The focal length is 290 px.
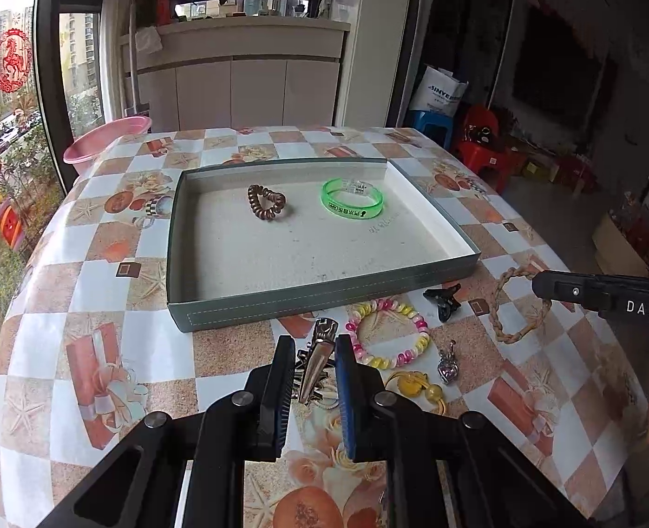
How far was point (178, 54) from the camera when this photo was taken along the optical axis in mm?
987

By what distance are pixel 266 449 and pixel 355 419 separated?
0.03 m

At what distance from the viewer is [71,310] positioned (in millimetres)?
180

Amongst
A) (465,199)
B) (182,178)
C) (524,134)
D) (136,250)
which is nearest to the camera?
(136,250)

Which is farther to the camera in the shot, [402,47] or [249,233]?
[402,47]

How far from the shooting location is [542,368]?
21.0 cm

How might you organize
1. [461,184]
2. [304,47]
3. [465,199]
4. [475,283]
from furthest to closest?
1. [304,47]
2. [461,184]
3. [465,199]
4. [475,283]

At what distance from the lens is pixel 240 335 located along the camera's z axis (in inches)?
8.24

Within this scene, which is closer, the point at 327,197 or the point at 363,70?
the point at 327,197

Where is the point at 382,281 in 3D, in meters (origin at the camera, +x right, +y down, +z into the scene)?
(0.048, 0.014, 0.234)

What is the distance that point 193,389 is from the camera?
0.17 meters

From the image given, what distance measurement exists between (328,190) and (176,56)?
134.0 centimetres

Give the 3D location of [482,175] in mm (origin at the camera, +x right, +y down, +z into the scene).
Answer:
(1185, -667, 1844)

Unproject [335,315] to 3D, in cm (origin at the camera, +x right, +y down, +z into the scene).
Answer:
(0.9, 4.3, 23.5)

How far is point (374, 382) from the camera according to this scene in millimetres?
88

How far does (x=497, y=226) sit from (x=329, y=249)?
0.28 m

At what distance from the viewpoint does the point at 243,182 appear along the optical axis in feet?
1.15

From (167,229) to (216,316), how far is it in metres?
0.15

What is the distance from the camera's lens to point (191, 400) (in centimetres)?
16.4

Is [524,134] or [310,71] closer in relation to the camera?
[310,71]

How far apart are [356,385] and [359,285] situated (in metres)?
0.15

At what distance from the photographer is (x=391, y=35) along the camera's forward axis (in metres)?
1.09

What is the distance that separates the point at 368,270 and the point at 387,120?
4.945ft
